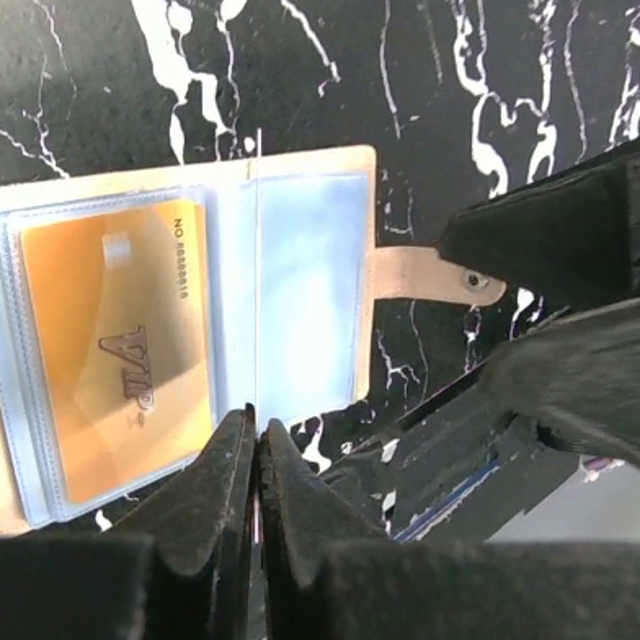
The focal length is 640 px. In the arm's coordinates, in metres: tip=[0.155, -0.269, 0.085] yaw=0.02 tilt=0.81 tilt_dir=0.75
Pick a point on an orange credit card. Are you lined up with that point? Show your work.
Orange credit card: at (118, 278)
Spot straight below the gripper: (136, 353)
Offset right in the picture ≈ -0.004 m
Offset up in the picture ≈ 0.024 m
Picture right, in the arm's axes = (cos(yaw), sin(yaw)) = (cos(0.02), sin(0.02)) = (1.000, 0.020)
Picture up, in the arm's axes = (-sin(yaw), cos(yaw)) = (-0.020, 1.000)
Move = offset right × picture right + offset up × picture up = -0.004 × (1.000, 0.020) + 0.024 × (-0.020, 1.000) = (-0.004, 0.024) m
Target = tip + move = (0.155, -0.269) + (-0.004, 0.024) = (0.151, -0.245) m
Distance to move = √((-0.004)² + 0.024²) = 0.024 m
Lined up (within 0.02 m)? 0.024 ≥ 0.02, so no
